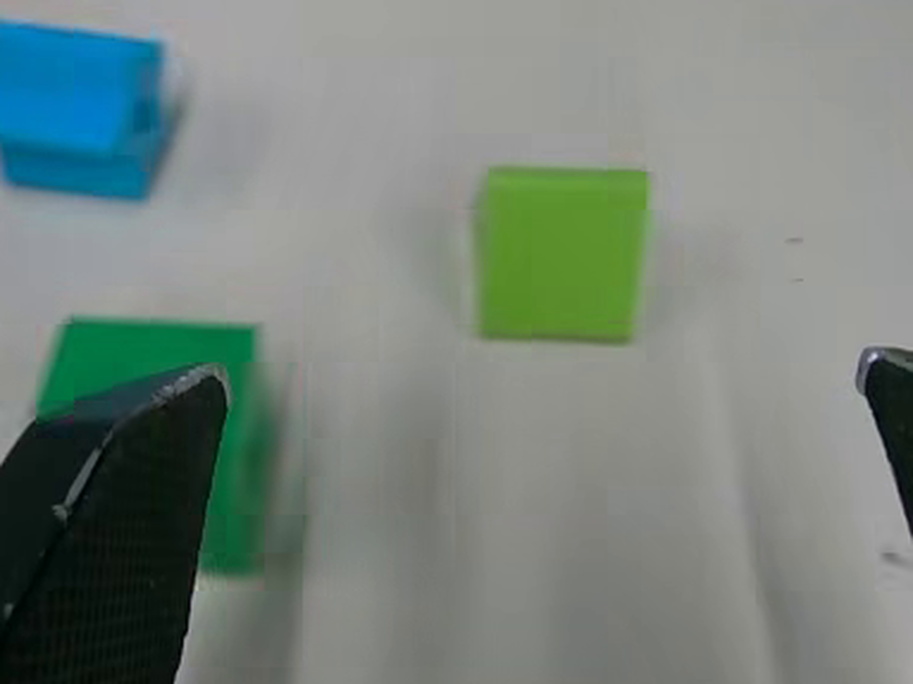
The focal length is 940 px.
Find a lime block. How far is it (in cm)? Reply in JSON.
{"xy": [563, 251], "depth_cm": 17.5}
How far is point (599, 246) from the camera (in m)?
0.17
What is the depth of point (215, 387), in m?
0.10
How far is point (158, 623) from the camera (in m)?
0.08
